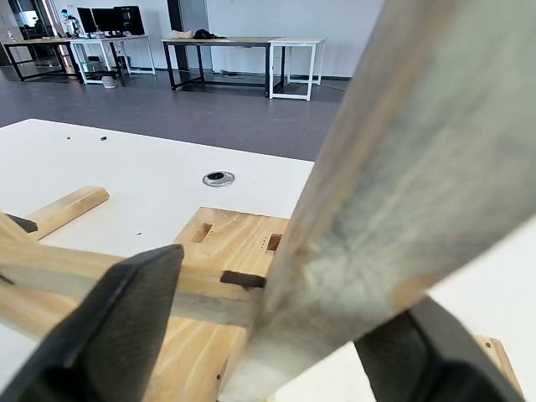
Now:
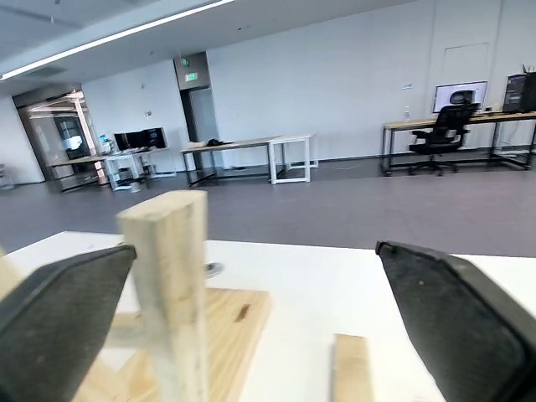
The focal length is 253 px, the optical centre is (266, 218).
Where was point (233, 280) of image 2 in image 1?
[249, 193]
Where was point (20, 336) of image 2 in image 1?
on the gripper
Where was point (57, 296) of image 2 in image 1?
on the gripper
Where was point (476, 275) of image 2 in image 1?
on the gripper
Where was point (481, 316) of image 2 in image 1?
on the gripper
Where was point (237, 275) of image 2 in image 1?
[253, 188]
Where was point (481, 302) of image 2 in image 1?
on the gripper
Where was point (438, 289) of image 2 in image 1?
on the gripper
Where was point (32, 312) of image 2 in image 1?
on the gripper
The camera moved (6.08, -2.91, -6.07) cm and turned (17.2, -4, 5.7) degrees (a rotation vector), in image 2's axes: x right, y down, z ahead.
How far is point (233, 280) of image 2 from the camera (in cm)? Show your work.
In image 1: (249, 193)
Lens distortion: small
With the camera's turn undone = (249, 193) rotated by (-17.2, 4, -5.7) degrees = (268, 271)
Disparity in x = 268 − 233 = 35 px
Pixels from centre = 268 − 266 = 2 px
Depth = (focal length × move right − pixels from centre × move ahead) / disparity = (253 × 6.08 − 2 × (-6.07)) / 35 = (1538.24 − (-12.14)) / 35 = 1550.38 / 35 = 44.3 cm
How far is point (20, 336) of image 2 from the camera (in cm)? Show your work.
In image 1: it moves with the camera, so can't triangulate
Estimated depth ≈ 5.1 cm
